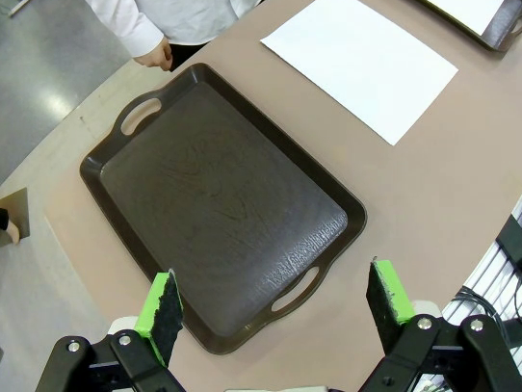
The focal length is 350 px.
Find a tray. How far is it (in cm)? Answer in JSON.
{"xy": [210, 195], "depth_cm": 52.0}
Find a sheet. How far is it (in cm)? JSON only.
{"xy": [383, 74], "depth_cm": 55.7}
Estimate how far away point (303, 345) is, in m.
0.427
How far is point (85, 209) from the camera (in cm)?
54.8
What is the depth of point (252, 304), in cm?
45.5
